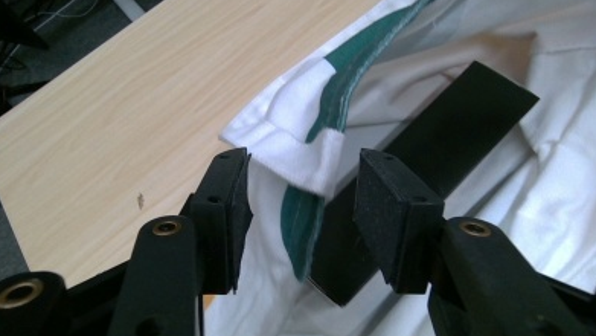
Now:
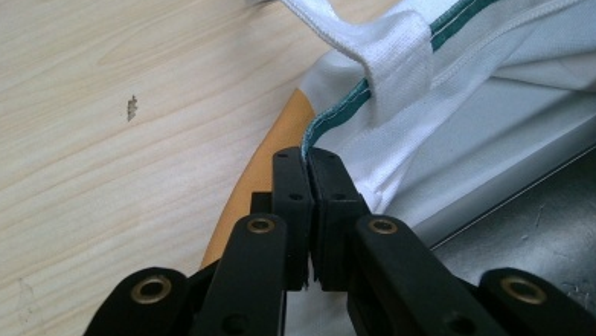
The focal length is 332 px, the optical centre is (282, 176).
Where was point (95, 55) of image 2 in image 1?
[111, 175]
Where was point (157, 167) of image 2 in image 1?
hidden
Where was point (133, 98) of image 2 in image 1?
[140, 194]
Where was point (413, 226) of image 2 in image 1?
hidden
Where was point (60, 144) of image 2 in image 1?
[101, 235]
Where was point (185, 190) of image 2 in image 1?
hidden
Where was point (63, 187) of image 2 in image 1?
[109, 260]
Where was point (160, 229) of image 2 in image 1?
hidden
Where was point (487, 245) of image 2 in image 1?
hidden
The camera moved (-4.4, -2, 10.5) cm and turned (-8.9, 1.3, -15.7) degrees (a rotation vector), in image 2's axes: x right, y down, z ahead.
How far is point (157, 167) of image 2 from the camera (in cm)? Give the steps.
Same point in image 1: hidden, so can't triangulate
Depth by eye: about 17.8 cm
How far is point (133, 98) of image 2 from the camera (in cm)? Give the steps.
Same point in image 1: (140, 194)
Lens distortion: small
With the camera's turn undone = (140, 194) rotated by (8.9, -1.3, 15.7) degrees = (137, 102)
Disparity in x = 137 - 133 = 4 px, too small to triangulate
Depth by eye: about 19.2 cm
